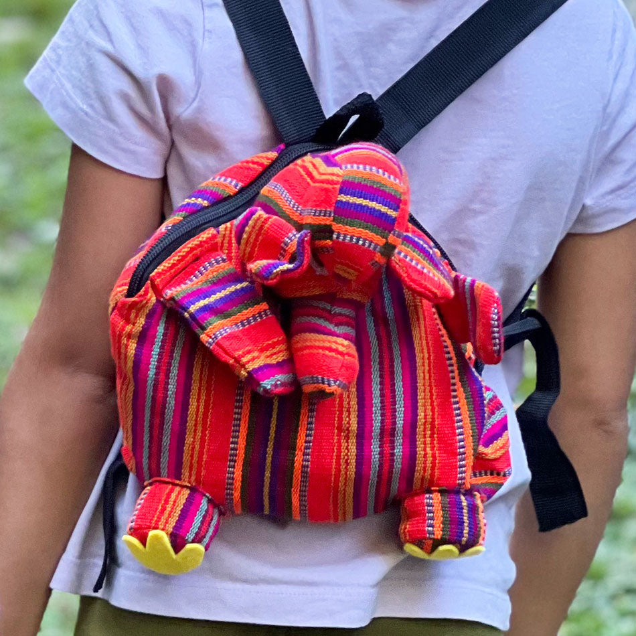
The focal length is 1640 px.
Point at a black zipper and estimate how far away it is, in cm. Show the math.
Location: (227, 215)
Endpoints: (131, 276), (412, 215)
Apparent size = sqrt((412 - 131)^2 + (276 - 215)^2) = 288 px
True size ≈ 19.4 cm
Depth = focal length * true size / apparent size = 1640 * 19.4 / 288 = 110.5 cm
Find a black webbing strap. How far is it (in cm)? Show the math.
Location: (537, 432)
Endpoints: (527, 309), (560, 526)
Apparent size = sqrt((560 - 527)^2 + (526 - 309)^2) = 219 px
True size ≈ 17.5 cm
Depth = focal length * true size / apparent size = 1640 * 17.5 / 219 = 131.1 cm
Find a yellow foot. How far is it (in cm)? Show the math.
Location: (165, 553)
Endpoints: (124, 542), (200, 562)
Apparent size = sqrt((200 - 124)^2 + (562 - 542)^2) = 79 px
True size ≈ 5.4 cm
Depth = focal length * true size / apparent size = 1640 * 5.4 / 79 = 112.1 cm
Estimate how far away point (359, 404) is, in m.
1.108
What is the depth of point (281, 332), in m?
1.081
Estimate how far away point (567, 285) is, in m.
1.316
